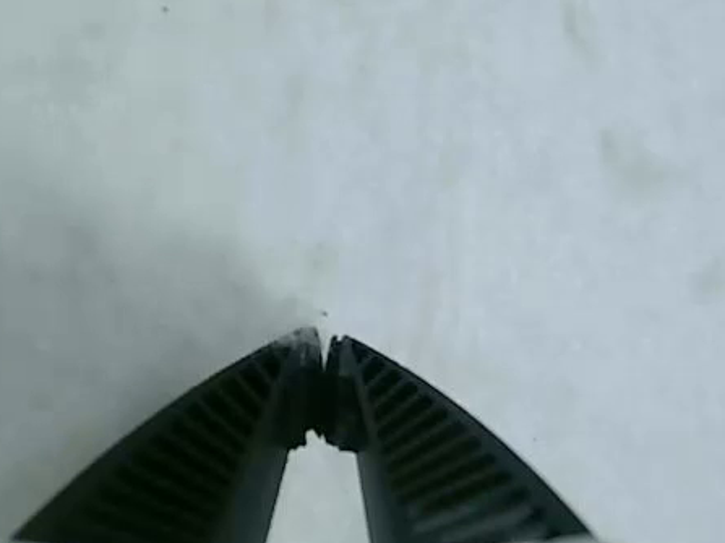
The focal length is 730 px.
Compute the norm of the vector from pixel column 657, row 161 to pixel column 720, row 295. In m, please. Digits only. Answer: 0.036
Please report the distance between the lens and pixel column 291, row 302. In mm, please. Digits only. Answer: 139
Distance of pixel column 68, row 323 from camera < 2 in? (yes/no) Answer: no
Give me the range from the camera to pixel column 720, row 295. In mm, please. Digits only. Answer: 173
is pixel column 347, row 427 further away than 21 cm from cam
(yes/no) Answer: no
